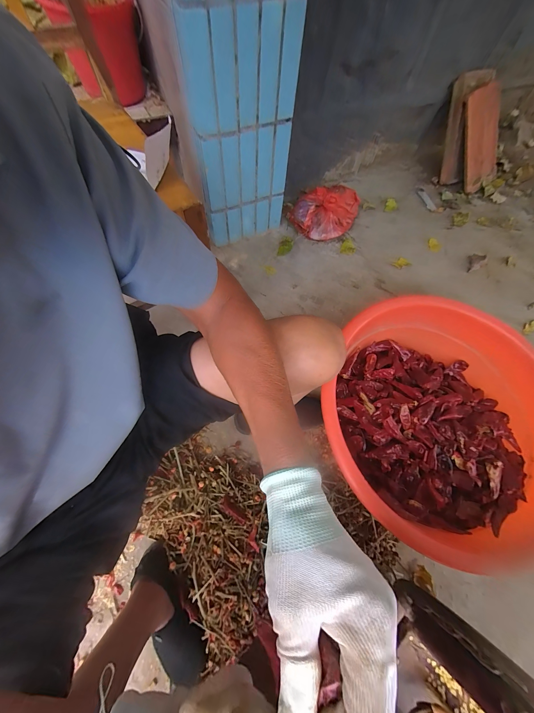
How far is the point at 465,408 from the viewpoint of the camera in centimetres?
60.3

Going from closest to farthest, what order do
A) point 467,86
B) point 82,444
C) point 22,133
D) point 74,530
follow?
1. point 22,133
2. point 82,444
3. point 74,530
4. point 467,86

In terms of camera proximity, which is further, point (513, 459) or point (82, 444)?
point (513, 459)

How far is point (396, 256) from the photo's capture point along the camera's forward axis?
940 mm

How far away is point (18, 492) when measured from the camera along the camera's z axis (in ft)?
0.720

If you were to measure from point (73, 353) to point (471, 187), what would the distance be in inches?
56.86

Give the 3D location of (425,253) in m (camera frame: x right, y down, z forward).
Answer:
(0.599, -0.388, 0.941)

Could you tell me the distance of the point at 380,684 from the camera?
0.409 ft

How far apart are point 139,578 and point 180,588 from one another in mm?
88

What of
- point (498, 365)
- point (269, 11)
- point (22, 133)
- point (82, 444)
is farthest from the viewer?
point (498, 365)

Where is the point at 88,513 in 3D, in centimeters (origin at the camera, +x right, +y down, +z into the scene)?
(-24.3, 21.5, 34.0)

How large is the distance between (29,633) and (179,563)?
31.3cm

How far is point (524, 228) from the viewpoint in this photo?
3.211 feet

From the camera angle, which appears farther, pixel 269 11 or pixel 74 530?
pixel 269 11

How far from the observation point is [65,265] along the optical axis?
18.4cm

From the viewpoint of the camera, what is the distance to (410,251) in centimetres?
94.5

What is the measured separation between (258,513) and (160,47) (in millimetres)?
1196

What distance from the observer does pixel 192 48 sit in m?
0.543

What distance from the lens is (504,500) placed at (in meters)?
0.544

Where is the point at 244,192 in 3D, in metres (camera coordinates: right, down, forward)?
(-0.069, -0.515, 0.782)

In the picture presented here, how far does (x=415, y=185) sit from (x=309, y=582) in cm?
134.7

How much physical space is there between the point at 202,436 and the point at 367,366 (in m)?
0.497

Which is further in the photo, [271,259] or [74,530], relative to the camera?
[271,259]
